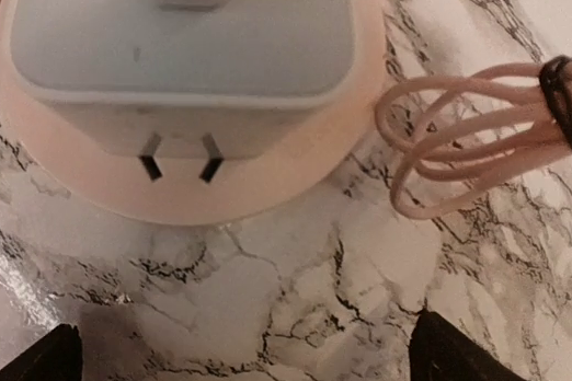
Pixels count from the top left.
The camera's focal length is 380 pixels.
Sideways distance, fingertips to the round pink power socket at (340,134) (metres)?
0.022 m right.

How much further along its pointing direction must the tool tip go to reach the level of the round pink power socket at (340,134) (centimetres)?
1.6 cm.

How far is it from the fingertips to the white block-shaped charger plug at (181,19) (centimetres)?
8.7 cm.

